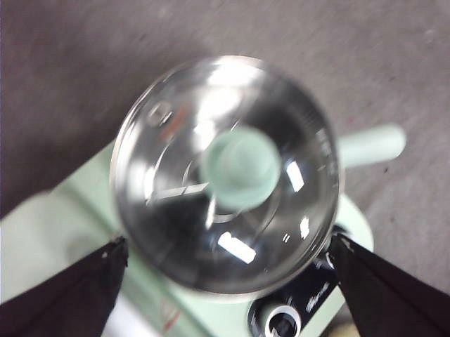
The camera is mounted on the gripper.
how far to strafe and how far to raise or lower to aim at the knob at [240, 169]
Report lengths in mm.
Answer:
5 right, then 10 up
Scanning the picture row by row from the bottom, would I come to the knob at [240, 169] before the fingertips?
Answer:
No
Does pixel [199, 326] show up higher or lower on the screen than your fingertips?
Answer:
Lower
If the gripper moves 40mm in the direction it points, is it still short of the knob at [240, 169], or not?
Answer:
Yes
